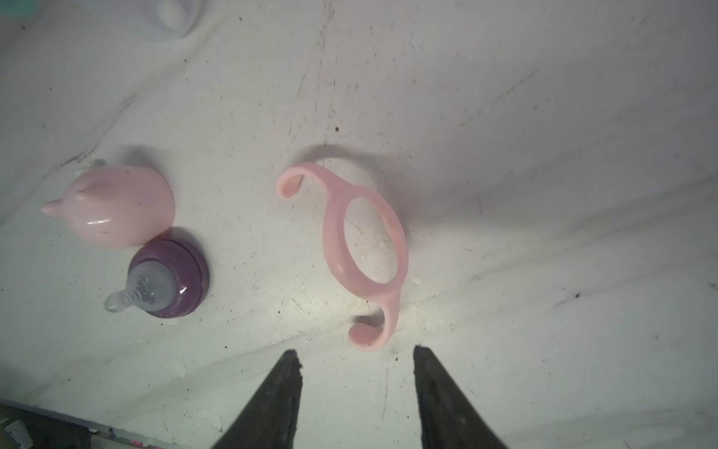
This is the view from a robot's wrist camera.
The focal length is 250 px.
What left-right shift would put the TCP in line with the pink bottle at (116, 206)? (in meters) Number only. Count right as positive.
-0.180

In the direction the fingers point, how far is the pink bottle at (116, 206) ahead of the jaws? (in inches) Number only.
4.3

